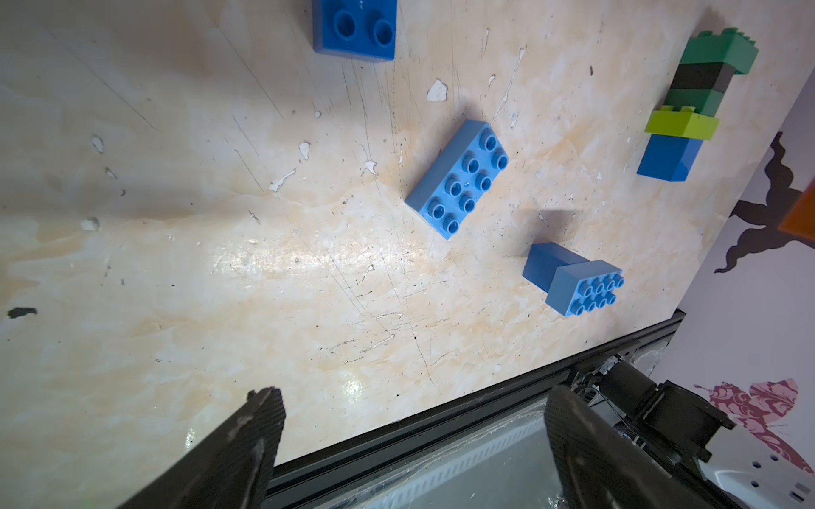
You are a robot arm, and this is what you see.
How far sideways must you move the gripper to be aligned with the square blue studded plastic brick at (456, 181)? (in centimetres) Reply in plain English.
The lateral offset of the square blue studded plastic brick at (456, 181) from the gripper fingertips is 2.7 cm right.

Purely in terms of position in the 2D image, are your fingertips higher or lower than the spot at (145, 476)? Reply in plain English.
The fingertips are higher in the 2D image.

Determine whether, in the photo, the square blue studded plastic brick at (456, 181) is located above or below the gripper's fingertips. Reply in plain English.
The square blue studded plastic brick at (456, 181) appears above the gripper's fingertips in the photo.

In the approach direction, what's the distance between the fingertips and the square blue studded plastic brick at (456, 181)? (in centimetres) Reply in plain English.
Projected onto the approach axis, the distance from the fingertips to the square blue studded plastic brick at (456, 181) comes to 9.9 cm.

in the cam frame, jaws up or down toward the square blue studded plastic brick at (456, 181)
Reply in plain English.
The gripper, to aim squarely at the square blue studded plastic brick at (456, 181), must move in the image up.

